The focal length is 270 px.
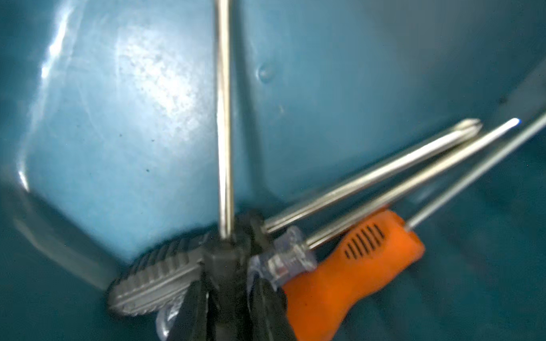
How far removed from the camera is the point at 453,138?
0.101m

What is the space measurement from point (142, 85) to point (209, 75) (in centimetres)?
2.2

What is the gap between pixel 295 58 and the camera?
0.265 feet

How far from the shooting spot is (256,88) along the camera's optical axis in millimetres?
84

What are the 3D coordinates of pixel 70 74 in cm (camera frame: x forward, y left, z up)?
(7.1, 6.2, 2.7)

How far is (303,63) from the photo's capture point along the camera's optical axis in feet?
0.270

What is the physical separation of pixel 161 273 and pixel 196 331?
1.26 inches

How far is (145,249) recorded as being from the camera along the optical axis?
0.349 ft

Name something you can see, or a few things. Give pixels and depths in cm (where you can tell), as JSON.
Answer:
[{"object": "orange-handled screwdriver", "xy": [357, 265]}, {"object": "black-handled screwdriver", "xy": [224, 94]}, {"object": "grey ribbed handle", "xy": [154, 280], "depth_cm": 9.7}]

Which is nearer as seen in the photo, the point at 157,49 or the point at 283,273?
the point at 157,49

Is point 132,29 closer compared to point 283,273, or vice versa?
point 132,29

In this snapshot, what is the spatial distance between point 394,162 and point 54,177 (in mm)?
121

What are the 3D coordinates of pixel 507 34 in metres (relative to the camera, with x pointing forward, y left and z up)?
(0.087, -0.066, 0.037)

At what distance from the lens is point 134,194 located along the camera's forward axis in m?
0.094

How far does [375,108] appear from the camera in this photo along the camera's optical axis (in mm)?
93

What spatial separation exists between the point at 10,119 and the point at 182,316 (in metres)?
0.076

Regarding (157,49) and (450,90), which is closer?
(157,49)

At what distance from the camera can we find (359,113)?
9.4cm
